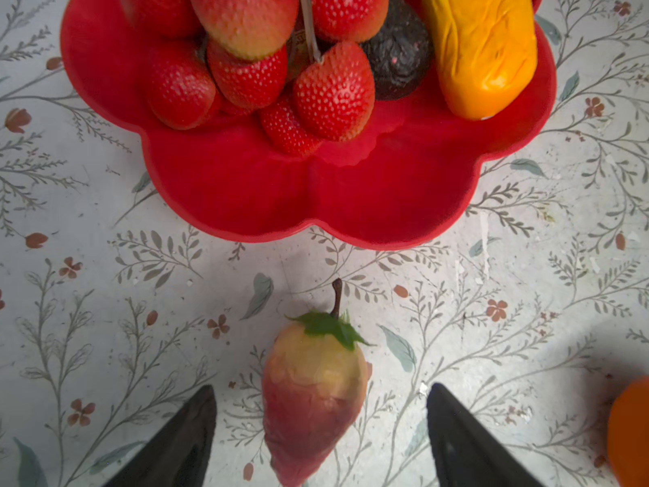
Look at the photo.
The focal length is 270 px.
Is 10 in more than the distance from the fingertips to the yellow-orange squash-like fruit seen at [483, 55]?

yes

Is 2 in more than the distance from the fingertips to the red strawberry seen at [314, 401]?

yes

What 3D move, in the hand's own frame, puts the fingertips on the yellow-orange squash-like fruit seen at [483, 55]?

3.1 in to the right / 4.1 in up / 3.5 in forward

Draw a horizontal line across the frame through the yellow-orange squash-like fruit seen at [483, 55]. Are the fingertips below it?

yes

